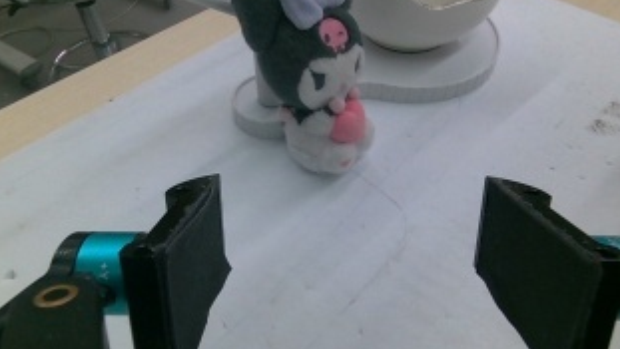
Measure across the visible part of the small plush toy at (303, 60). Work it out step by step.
Physical size ≈ 5.8 cm
Edges: (263, 77), (360, 38)
Size in the image = √((360 - 263)² + (77 - 38)²) = 105 px
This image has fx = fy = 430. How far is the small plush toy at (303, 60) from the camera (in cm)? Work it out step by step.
Distance from the camera = focal length · physical size / size in the image = 430 · 5.8 / 105 = 23.8 cm
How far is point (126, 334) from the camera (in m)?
0.224
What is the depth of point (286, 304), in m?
0.233
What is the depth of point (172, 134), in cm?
31.0
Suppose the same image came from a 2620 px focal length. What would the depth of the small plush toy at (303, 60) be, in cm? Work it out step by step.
Distance from the camera = focal length · physical size / size in the image = 2620 · 5.8 / 105 = 144.7 cm
